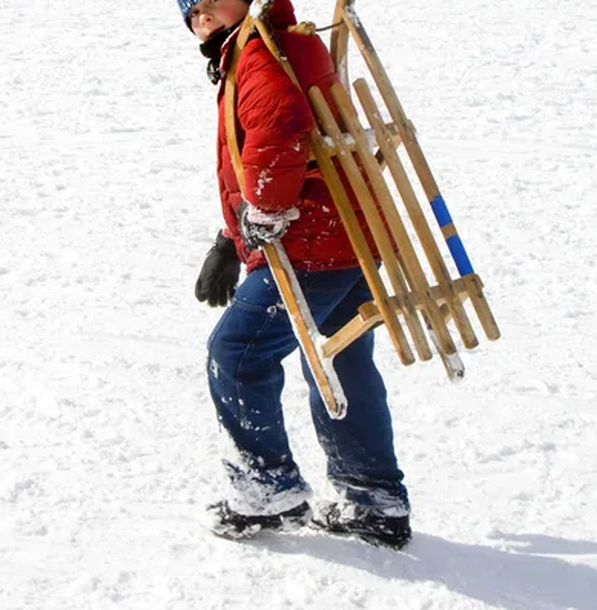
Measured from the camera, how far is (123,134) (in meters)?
6.86

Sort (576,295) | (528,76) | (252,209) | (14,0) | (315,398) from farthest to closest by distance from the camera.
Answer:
(14,0), (528,76), (576,295), (315,398), (252,209)

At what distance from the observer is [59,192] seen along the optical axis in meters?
5.88

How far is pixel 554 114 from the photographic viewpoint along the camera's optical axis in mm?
7186

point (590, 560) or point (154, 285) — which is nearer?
point (590, 560)

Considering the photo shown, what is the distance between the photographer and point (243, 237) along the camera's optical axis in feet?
8.80

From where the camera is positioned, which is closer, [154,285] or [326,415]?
[326,415]

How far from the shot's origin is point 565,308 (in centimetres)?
466

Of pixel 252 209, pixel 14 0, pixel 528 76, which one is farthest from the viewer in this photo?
pixel 14 0

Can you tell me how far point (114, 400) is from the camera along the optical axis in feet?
12.6

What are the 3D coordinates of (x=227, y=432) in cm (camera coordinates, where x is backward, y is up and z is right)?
(-304, -36, -20)

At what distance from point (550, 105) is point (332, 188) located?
514 centimetres

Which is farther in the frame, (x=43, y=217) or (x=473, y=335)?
(x=43, y=217)

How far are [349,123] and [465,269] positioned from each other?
498 mm

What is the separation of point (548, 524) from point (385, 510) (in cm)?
54

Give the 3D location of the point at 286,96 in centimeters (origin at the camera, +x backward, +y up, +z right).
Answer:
(-253, 50, -3)

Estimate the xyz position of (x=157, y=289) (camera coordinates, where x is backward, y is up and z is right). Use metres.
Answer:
(-4.80, 0.07, -0.64)

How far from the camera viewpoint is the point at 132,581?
115 inches

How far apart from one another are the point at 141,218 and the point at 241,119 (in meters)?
3.05

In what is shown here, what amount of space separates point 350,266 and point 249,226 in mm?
353

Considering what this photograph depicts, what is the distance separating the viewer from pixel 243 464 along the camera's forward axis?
121 inches

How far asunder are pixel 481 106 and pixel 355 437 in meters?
4.83

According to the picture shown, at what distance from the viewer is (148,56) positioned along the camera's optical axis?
8.68 meters
